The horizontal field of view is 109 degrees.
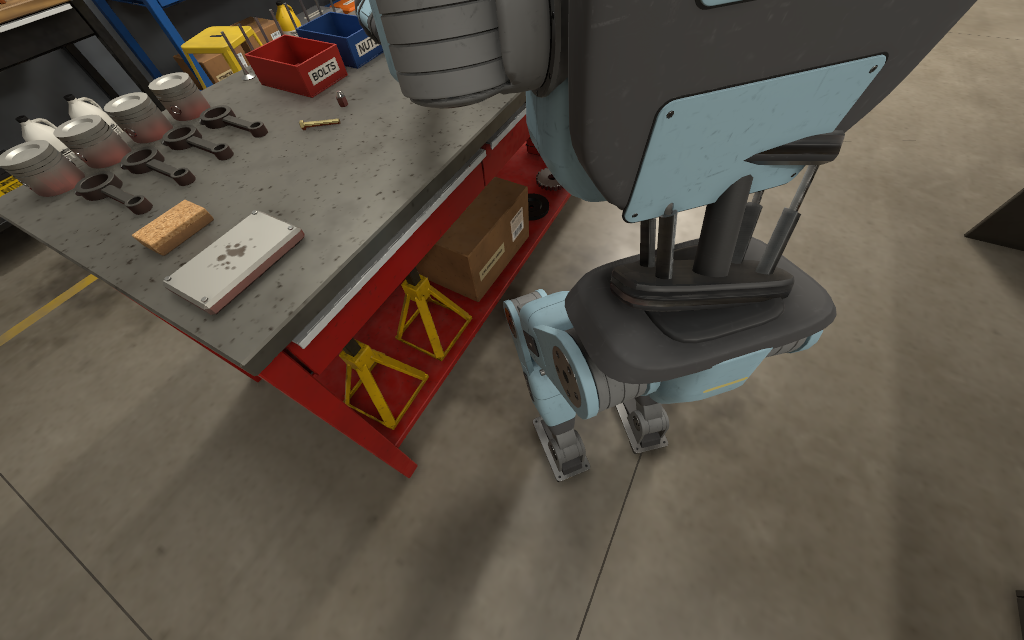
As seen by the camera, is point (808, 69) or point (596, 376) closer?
point (808, 69)

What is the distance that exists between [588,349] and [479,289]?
34.24 inches

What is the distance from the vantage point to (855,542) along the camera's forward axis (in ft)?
3.597

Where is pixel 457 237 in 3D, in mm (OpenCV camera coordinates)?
(-183, -277, 1241)

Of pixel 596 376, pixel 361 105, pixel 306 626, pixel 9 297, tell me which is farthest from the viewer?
pixel 9 297

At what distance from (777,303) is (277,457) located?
1558 millimetres

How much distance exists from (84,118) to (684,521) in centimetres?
187.2

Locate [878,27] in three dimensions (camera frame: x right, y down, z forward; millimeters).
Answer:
(328, -262, 330)

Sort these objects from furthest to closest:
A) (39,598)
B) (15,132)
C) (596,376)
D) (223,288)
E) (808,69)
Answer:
(15,132), (39,598), (223,288), (596,376), (808,69)

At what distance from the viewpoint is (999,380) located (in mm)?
1339

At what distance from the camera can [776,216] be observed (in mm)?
1865

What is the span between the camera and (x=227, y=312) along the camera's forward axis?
0.588 m

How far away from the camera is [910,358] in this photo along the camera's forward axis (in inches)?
55.33

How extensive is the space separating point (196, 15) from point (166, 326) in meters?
2.525

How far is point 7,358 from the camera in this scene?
1.651 meters

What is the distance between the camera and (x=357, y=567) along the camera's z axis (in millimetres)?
1134

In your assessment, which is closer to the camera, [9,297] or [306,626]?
[306,626]

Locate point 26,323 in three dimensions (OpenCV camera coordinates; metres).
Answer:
(-2.312, 0.017, 1.759)

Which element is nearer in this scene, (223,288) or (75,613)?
(223,288)

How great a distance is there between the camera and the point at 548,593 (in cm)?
107.1

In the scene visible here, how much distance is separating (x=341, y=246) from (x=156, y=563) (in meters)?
1.326

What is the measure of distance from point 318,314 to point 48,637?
146.1 centimetres

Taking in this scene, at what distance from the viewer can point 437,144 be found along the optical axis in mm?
821
